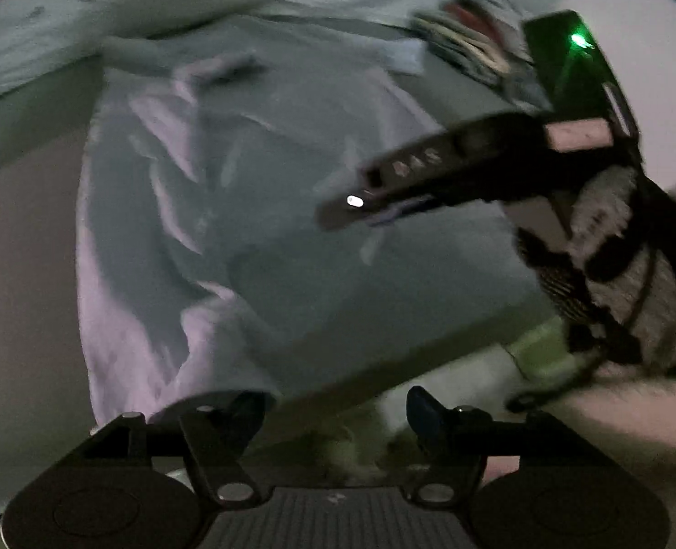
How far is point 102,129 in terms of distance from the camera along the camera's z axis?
0.309 meters

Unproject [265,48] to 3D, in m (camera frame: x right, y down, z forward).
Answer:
(-0.112, -0.361, 0.450)

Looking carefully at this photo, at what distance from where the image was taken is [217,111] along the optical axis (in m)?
0.353

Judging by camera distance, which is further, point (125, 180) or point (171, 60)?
point (171, 60)

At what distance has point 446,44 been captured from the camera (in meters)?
0.552

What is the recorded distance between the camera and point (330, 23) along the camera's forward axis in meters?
0.578

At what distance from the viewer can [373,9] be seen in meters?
0.591

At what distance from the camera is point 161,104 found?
0.339m

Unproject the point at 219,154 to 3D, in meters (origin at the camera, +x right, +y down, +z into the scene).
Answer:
(-0.118, -0.123, 0.319)

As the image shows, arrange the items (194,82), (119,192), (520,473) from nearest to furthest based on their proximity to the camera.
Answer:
(520,473) < (119,192) < (194,82)

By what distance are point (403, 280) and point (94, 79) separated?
21.13 inches

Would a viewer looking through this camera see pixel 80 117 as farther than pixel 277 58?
No

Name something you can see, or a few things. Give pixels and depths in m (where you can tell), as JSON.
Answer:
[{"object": "fuzzy patterned sleeve", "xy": [619, 273]}, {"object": "pale blue shirt", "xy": [254, 219], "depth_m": 0.289}]

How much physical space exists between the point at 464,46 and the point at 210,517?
2.403ft

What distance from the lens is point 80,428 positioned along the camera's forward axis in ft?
0.536

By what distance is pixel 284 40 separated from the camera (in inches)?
18.62

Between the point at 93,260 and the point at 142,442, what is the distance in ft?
0.713

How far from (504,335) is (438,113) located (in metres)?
0.335
